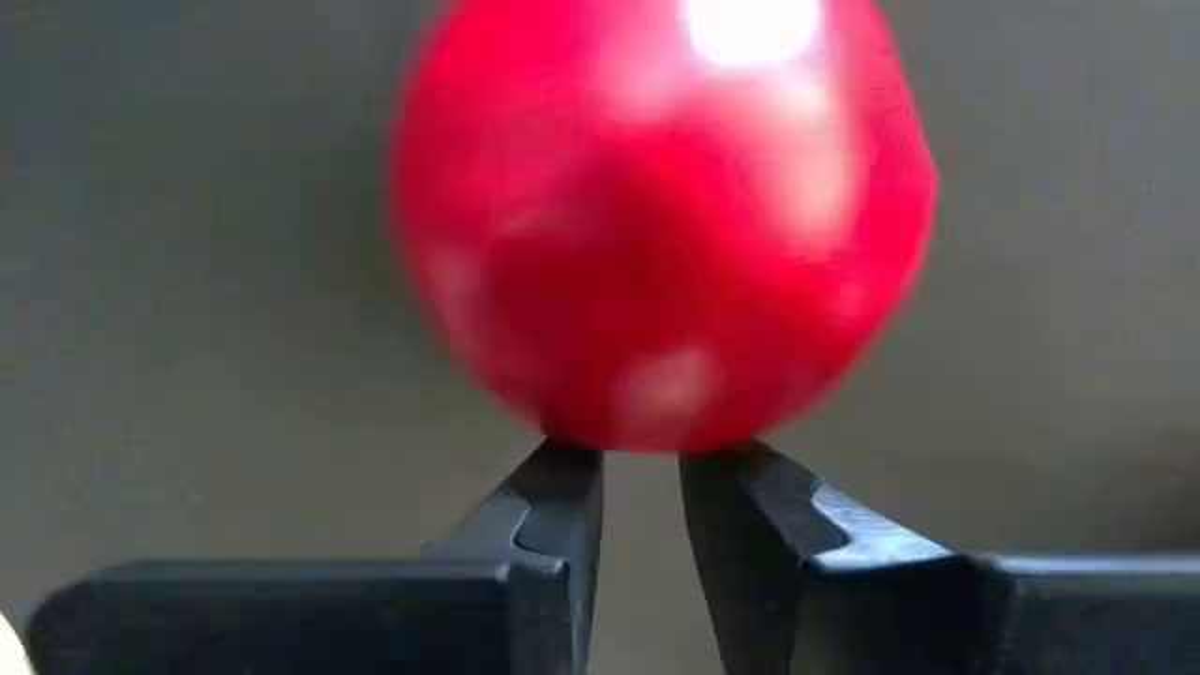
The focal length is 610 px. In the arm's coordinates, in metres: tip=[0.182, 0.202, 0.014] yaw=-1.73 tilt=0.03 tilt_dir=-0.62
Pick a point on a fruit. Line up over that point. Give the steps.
Fruit: at (657, 209)
Where the gripper would land: (645, 373)
Offset right in the image ≈ -0.005 m
Offset up in the image ≈ 0.045 m
Image right, in the arm's axes = (cos(yaw), sin(yaw)) = (cos(-1.73), sin(-1.73)) = (-0.159, -0.987)
Image up, in the arm's axes = (-sin(yaw), cos(yaw)) = (0.987, -0.159)
Move = offset right * image right + offset up * image up = -0.005 * (-0.159, -0.987) + 0.045 * (0.987, -0.159) = (0.045, -0.002) m
New position = tip + move = (0.182, 0.202) + (0.045, -0.002) = (0.227, 0.200) m
Distance to move = sqrt(0.045^2 + (-0.002)^2) = 0.045 m
Lined up before moving (within 0.02 m)? 0.045 >= 0.02, so no
